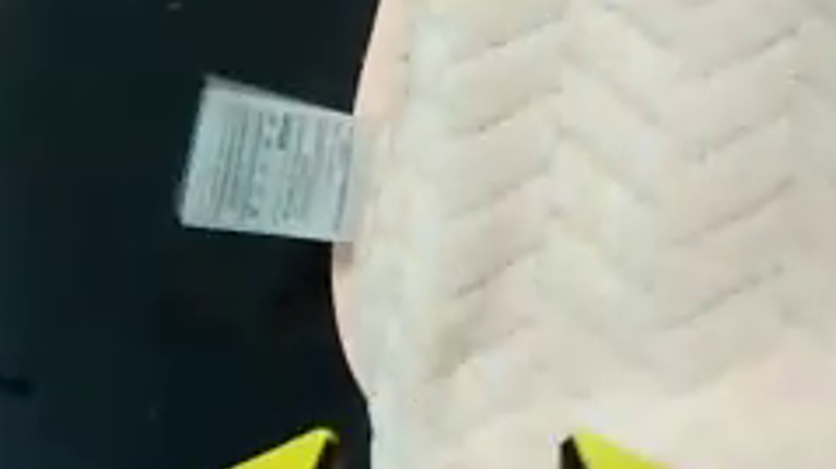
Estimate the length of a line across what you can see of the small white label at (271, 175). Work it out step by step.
Physical span ≈ 3.1 cm
Edge pixels: (262, 231), (284, 99)
Span in pixels = √((284 − 262)² + (231 − 99)²) = 134 px
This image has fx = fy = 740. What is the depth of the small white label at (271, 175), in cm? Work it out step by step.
Depth = focal length × physical span ÷ span in pixels = 740 × 3.1 ÷ 134 = 17.1 cm
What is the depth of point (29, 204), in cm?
19.5
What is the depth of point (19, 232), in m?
0.195
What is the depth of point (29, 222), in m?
0.195
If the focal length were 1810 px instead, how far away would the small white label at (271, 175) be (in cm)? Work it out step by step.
Depth = focal length × physical span ÷ span in pixels = 1810 × 3.1 ÷ 134 = 41.9 cm
